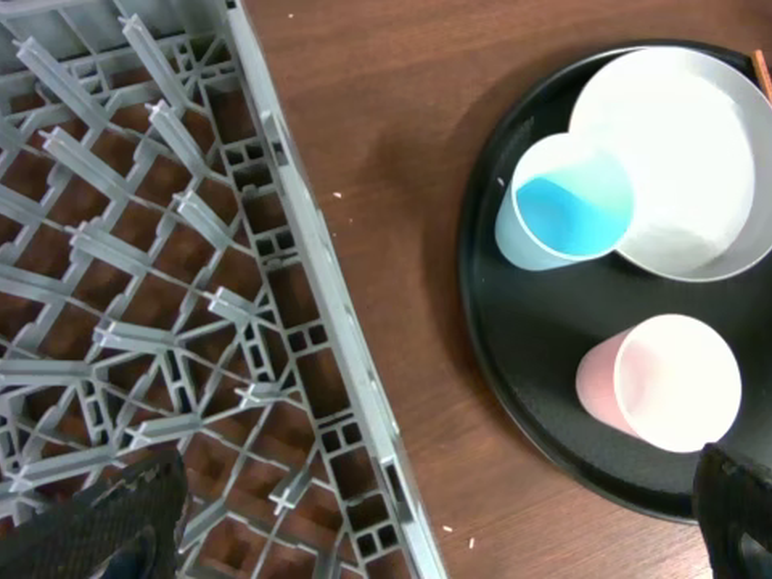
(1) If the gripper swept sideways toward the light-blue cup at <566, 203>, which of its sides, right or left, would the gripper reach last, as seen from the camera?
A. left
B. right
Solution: B
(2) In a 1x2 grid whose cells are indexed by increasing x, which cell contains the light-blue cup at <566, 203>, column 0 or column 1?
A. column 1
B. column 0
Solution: A
